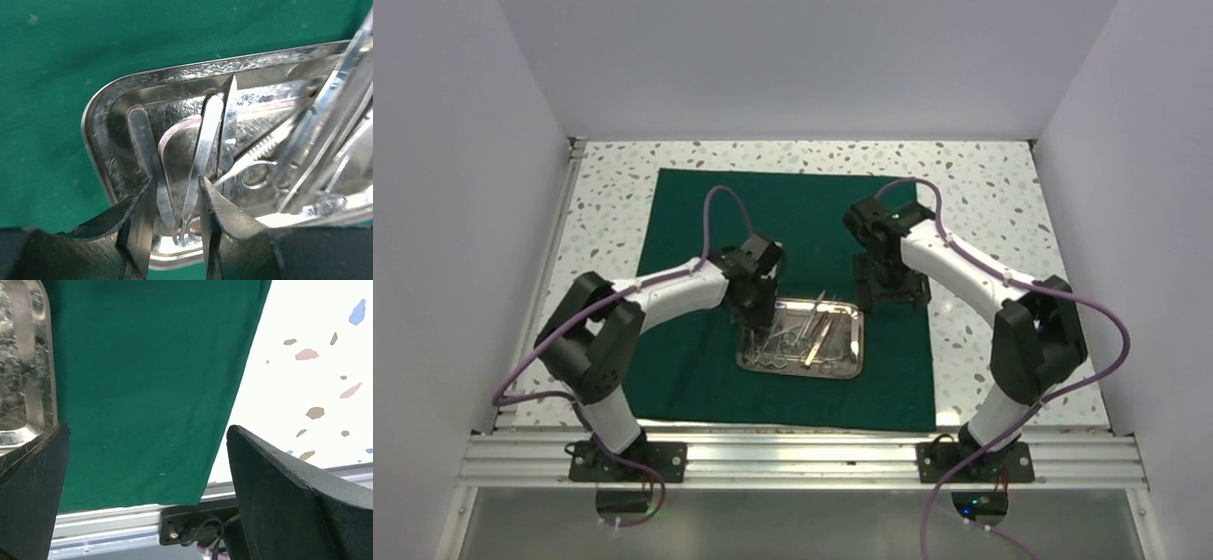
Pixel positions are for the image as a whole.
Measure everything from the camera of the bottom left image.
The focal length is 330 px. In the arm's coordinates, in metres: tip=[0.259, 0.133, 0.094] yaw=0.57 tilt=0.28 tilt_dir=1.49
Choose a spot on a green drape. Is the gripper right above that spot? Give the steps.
Green drape: pixel (152, 310)
Where the gripper would land: (126, 342)
Gap right in the picture: about 0.017 m
Gap up in the picture: about 0.021 m
Picture right, in the arm's axes = (cos(yaw), sin(yaw)) = (cos(0.57), sin(0.57)) = (0.842, 0.540)
Picture up, in the arm's axes = (-sin(yaw), cos(yaw)) = (-0.540, 0.842)
Move = gap right * picture right + gap up * picture up = 0.017 * (0.842, 0.540) + 0.021 * (-0.540, 0.842) = (0.003, 0.027) m
Goal = tip + move = (0.259, 0.133) + (0.003, 0.027) = (0.262, 0.160) m
Distance to move = sqrt(0.003^2 + 0.027^2) = 0.027 m
Lined up (within 0.02 m)? 0.027 >= 0.02, so no
